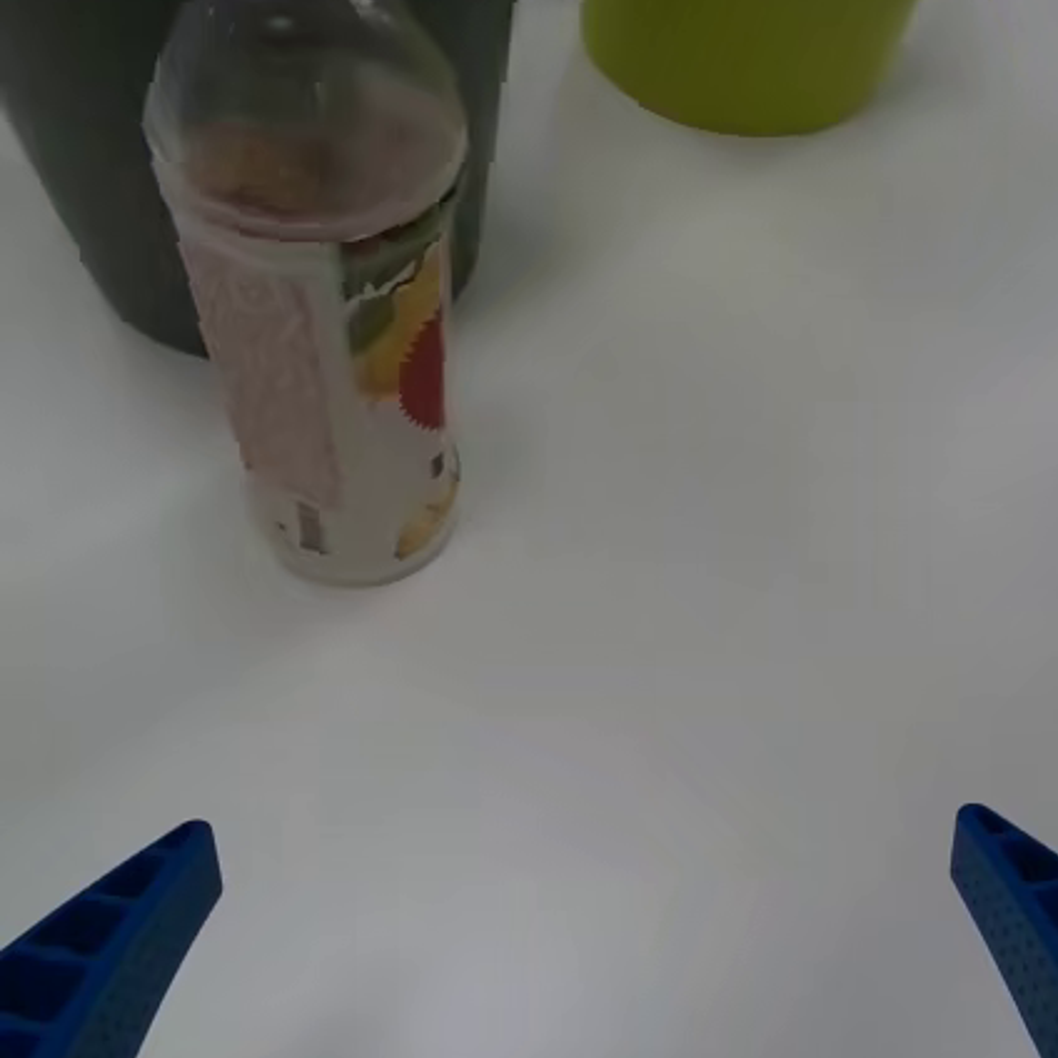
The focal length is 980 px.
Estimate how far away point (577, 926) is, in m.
0.276
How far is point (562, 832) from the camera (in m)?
0.289
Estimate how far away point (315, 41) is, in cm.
18.5
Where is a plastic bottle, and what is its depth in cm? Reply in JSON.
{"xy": [315, 215], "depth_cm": 20.1}
